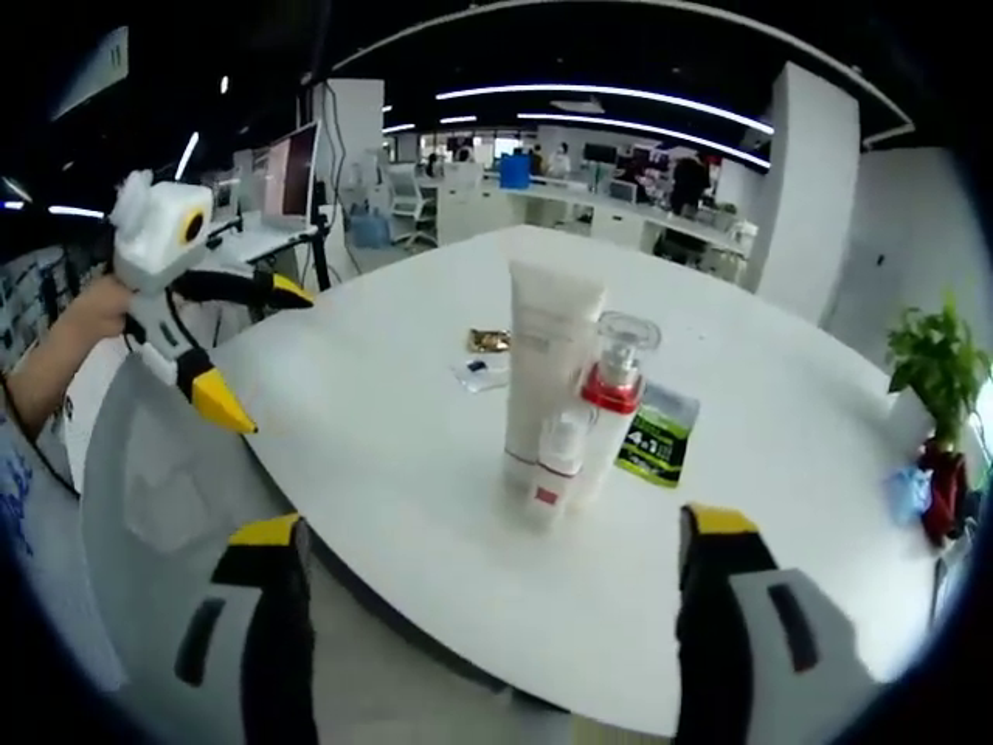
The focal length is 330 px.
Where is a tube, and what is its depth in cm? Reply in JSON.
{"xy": [556, 306], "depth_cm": 18.5}
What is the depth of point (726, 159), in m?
3.111
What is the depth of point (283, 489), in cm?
24.7
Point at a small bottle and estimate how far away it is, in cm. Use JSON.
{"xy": [563, 430], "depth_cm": 18.0}
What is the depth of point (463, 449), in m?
0.308
